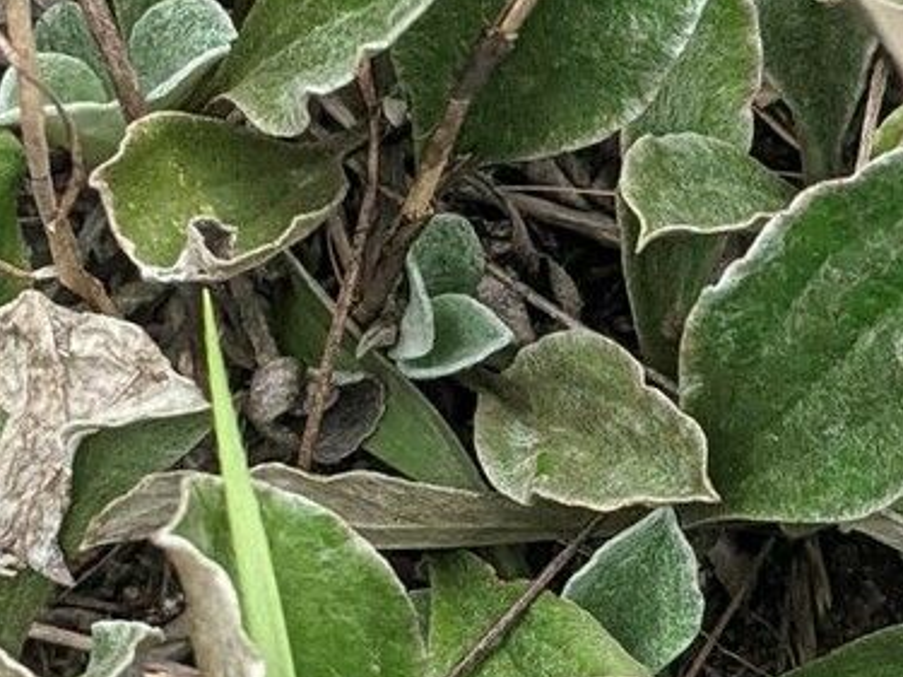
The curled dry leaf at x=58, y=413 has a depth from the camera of 18.2 cm.
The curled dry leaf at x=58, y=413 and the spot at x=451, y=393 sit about 3.6 cm from each other.
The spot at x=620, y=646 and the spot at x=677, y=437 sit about 1.3 cm from each other.
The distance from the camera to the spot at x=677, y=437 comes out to 18.7 cm.
